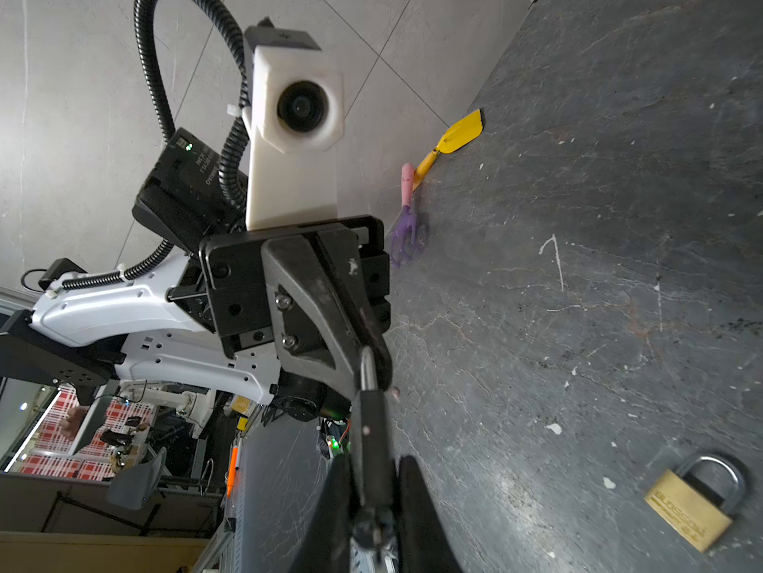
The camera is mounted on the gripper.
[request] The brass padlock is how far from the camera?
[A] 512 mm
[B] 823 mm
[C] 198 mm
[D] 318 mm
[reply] [C]
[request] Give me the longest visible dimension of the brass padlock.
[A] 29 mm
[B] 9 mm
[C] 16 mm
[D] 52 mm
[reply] [D]
